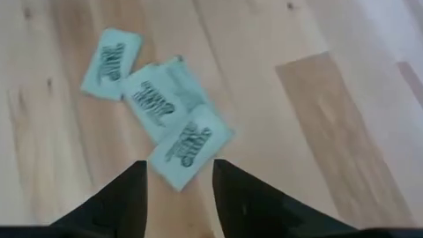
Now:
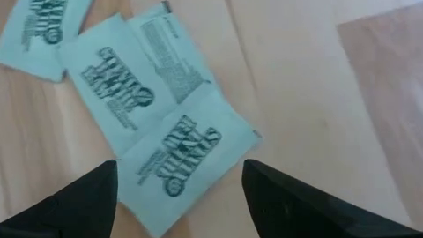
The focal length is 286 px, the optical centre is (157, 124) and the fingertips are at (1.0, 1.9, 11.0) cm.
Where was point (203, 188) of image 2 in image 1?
[203, 162]
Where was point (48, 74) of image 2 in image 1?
[112, 97]
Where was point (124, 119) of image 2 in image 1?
[158, 121]
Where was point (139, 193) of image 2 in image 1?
[167, 166]
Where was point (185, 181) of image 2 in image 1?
[193, 158]
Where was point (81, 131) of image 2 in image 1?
[133, 129]
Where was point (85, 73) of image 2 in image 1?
[135, 96]
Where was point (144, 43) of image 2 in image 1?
[167, 79]
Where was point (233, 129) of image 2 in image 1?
[218, 128]
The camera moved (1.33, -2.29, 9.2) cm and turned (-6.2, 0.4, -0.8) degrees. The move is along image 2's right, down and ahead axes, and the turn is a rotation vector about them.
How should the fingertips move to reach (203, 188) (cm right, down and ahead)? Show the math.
Match in image 1: (203, 162)
Lens distortion: small
With the camera's turn undone = (203, 162) rotated by (6.2, -0.4, 0.8) degrees = (200, 131)
Shift in y = 131 - 188 = -57 px
Pixels from centre = 131 - 124 = 7 px
Depth = (focal length * move down - pixels from centre * move ahead) / shift = (286 * (-2.29) - 7 * 9.2) / (-57) = (-654.94 - 64.4) / (-57) = -719.34 / (-57) = 12.6 cm
Right of the camera = (x - centre x) * depth / focal length = (203 - 157) * 12.6 / 286 = 2.0 cm
Down from the camera = (y - centre y) * depth / focal length = (188 - 124) * 12.6 / 286 = 2.8 cm
From the fingertips = (right, down, depth) - fingertips = (2.0, 2.8, 12.6) - (1.0, 1.9, 11.0) = (1.0, 0.9, 1.6) cm
Would closing now pinch that exact spot? maybe
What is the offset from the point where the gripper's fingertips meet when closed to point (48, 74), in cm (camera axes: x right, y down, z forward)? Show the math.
Match in image 1: (112, 97)
Lens distortion: small
With the camera's turn undone = (112, 97) rotated by (6.2, -0.4, 0.8) degrees = (110, 65)
Shift in x = 110 - 48 = 62 px
Pixels from centre = 110 - 157 = -47 px
Depth = (focal length * move right - pixels from centre * move ahead) / shift = (286 * 1.33 - (-47) * 9.2) / 62 = (380.38 - (-432.4)) / 62 = 812.78 / 62 = 13.1 cm
Right of the camera = (x - centre x) * depth / focal length = (48 - 157) * 13.1 / 286 = -5.0 cm
Down from the camera = (y - centre y) * depth / focal length = (74 - 124) * 13.1 / 286 = -2.3 cm
From the fingertips = (right, down, depth) - fingertips = (-5.0, -2.3, 13.1) - (1.0, 1.9, 11.0) = (-6.0, -4.2, 2.1) cm
Would closing now pinch that exact spot? no
